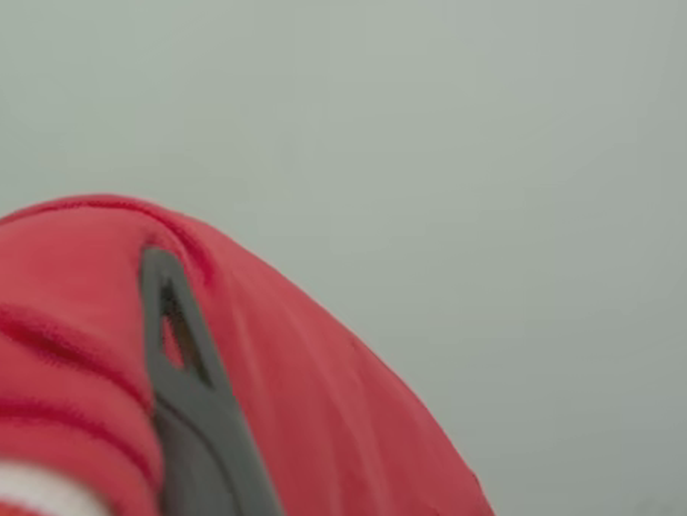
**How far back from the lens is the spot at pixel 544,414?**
The spot at pixel 544,414 sits about 66.5 centimeters away.

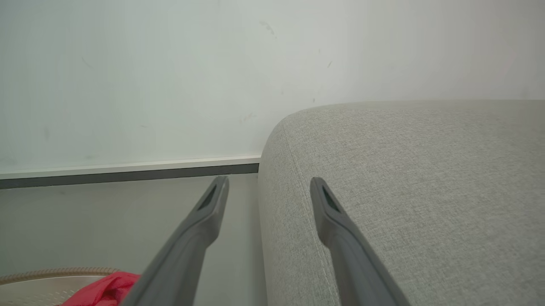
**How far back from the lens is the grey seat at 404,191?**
The grey seat at 404,191 sits about 18.0 centimeters away.

